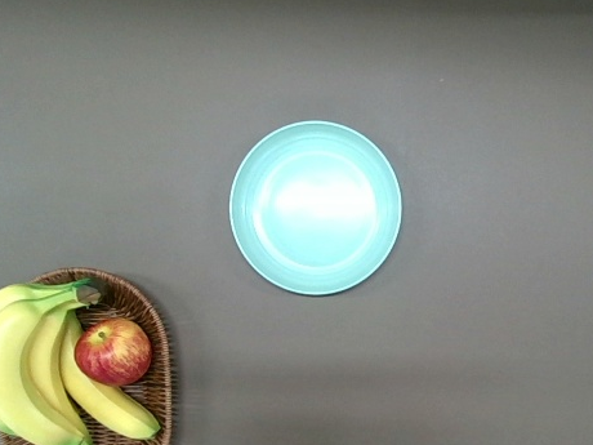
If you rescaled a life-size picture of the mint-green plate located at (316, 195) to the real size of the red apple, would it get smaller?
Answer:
yes
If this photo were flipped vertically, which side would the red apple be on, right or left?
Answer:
left
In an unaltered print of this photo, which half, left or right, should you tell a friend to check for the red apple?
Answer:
left
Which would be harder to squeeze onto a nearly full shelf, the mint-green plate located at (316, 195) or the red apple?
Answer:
the mint-green plate
